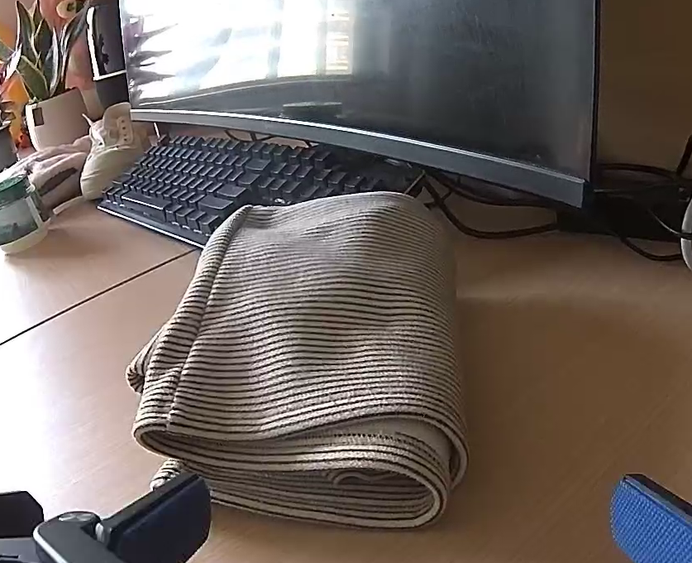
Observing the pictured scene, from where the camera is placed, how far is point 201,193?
0.61 meters

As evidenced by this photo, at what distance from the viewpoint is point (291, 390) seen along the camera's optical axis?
285 mm

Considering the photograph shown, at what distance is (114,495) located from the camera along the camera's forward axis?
1.007ft

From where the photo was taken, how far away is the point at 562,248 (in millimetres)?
455

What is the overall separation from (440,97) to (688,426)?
9.60 inches

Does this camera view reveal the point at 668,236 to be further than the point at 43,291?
No

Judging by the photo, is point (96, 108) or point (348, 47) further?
point (96, 108)

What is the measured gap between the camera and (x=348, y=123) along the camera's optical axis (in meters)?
0.46

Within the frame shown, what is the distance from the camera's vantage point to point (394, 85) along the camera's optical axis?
41.0cm

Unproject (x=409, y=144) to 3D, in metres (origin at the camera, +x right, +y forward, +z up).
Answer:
(0.042, 0.412, 0.093)

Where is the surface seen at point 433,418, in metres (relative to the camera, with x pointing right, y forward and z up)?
(0.036, 0.254, -0.057)

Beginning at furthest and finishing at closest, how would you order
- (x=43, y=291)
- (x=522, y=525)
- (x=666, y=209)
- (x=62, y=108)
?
(x=62, y=108), (x=43, y=291), (x=666, y=209), (x=522, y=525)

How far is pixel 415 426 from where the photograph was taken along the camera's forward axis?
0.839ft

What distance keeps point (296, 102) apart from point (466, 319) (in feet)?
0.79

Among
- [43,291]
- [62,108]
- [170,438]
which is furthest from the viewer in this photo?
[62,108]

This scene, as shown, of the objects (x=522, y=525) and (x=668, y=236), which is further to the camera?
(x=668, y=236)

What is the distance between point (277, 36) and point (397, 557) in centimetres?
41.8

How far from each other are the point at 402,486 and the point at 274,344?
9.3cm

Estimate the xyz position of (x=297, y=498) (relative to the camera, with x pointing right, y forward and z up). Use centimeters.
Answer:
(-2.4, 27.5, -9.9)

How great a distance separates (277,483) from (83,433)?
0.15 meters

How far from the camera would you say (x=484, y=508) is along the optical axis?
0.854ft

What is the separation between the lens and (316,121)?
49.6 cm

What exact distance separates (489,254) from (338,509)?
262 mm
